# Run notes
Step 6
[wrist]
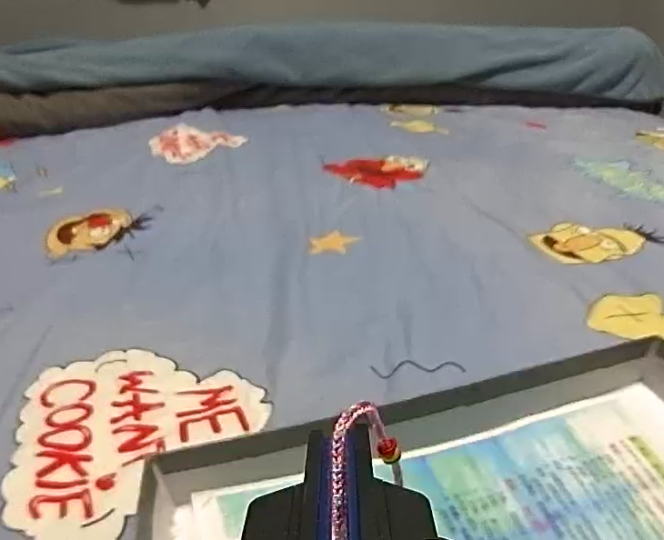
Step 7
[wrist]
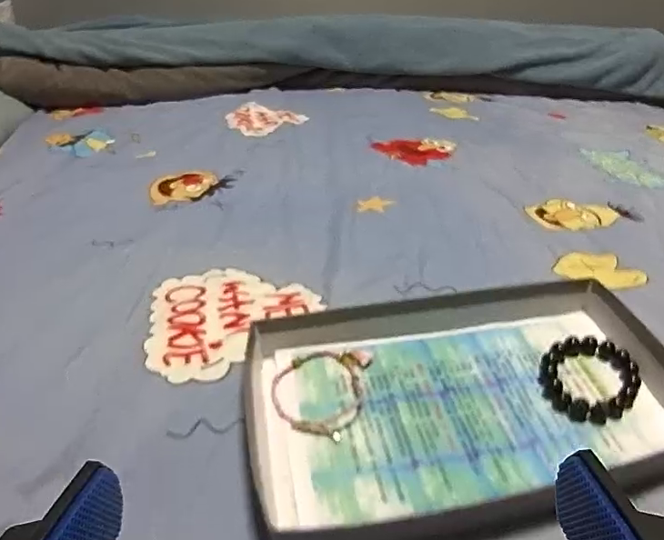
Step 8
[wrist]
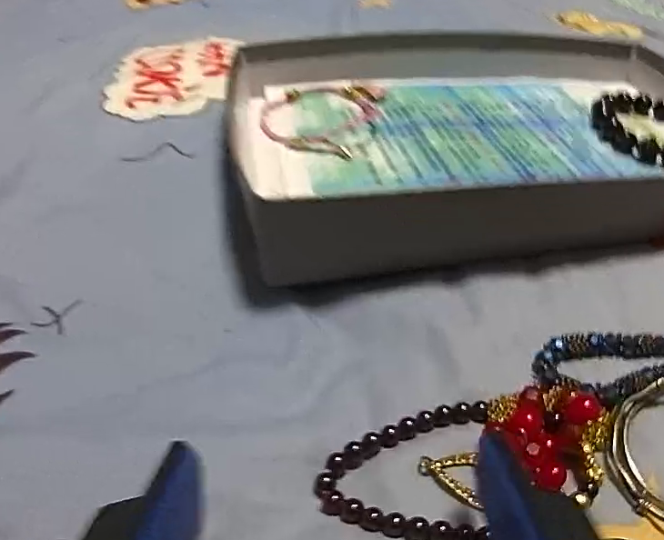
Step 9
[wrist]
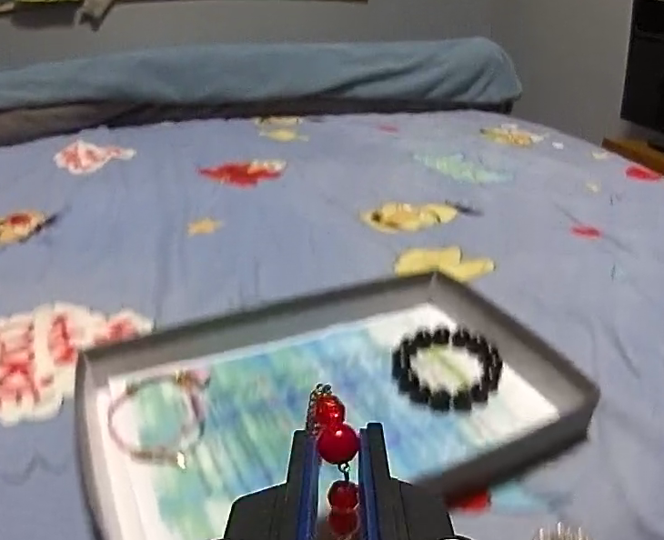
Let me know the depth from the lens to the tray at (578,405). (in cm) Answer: 30.8 cm.
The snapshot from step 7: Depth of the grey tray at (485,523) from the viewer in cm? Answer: 27.6 cm.
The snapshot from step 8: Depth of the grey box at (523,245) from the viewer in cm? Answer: 20.3 cm.
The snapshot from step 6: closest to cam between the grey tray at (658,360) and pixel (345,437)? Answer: Pixel (345,437).
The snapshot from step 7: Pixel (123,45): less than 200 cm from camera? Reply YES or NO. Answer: YES.
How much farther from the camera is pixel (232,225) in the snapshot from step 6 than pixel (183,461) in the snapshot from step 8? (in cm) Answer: 43.6 cm.
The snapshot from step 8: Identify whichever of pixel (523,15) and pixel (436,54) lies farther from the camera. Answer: Pixel (523,15).
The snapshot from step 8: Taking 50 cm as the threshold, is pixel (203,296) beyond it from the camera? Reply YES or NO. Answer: NO.
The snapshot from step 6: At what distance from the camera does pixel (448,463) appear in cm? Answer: 26.9 cm.
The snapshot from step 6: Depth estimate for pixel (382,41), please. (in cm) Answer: 104.7 cm.
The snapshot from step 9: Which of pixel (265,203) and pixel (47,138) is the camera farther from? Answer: Pixel (47,138).
